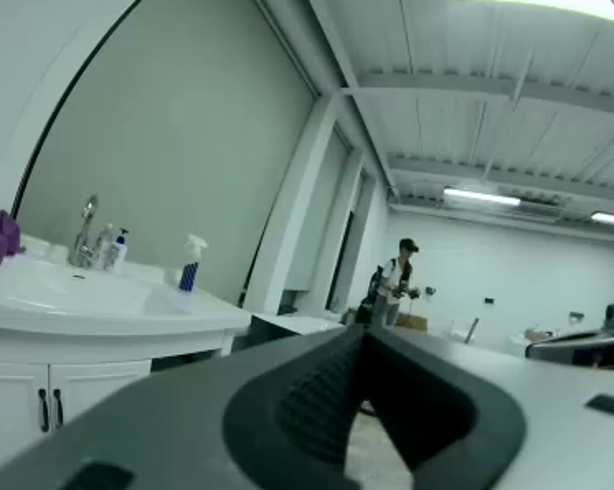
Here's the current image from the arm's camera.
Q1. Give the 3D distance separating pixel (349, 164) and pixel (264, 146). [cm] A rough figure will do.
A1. ~145 centimetres.

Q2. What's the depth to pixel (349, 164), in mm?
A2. ~2943 millimetres.

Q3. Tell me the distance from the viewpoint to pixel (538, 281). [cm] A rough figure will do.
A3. ~330 centimetres.

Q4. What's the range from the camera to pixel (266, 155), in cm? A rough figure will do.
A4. ~185 centimetres.

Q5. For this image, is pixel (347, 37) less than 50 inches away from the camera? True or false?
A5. False.

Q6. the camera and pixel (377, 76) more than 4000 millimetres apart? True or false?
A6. False.

